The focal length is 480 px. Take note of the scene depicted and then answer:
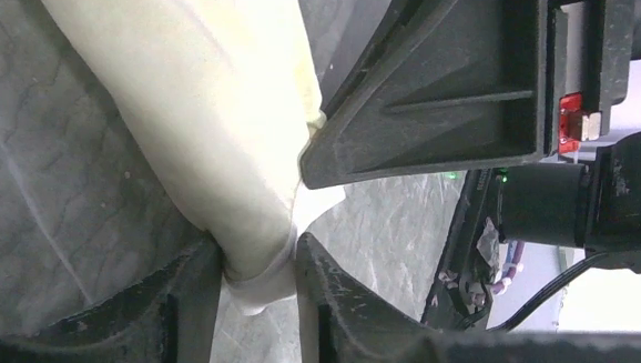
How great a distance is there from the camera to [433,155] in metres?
0.176

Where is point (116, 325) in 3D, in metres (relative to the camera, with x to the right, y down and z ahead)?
(-0.032, 0.023, 0.073)

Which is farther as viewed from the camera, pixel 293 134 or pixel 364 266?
pixel 364 266

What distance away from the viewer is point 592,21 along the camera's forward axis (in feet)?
0.509

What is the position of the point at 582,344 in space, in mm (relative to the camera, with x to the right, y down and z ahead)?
(18, 11, 35)

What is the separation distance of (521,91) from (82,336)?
0.486 ft

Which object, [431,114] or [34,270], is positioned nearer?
[34,270]

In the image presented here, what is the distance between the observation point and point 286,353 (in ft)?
0.617

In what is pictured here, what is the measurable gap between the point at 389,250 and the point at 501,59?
12.6cm

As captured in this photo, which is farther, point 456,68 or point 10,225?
point 456,68

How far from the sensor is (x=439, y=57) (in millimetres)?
161

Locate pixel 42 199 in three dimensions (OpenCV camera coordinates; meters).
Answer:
(-0.064, 0.004, 0.104)

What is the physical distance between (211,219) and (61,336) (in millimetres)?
73

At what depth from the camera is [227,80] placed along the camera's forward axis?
0.127 metres

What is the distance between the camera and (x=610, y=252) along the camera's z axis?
0.326 meters

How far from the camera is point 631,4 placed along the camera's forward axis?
15.4 centimetres

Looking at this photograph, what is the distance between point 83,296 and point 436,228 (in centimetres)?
24.3

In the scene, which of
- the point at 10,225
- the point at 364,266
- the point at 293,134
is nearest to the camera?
the point at 10,225

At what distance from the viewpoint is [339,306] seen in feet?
0.283

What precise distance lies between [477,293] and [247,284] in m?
0.258

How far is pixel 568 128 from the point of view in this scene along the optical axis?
17.3 cm

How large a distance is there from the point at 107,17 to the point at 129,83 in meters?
0.016

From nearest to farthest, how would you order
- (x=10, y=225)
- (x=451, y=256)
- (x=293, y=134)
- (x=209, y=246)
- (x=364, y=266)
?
(x=10, y=225) < (x=209, y=246) < (x=293, y=134) < (x=364, y=266) < (x=451, y=256)
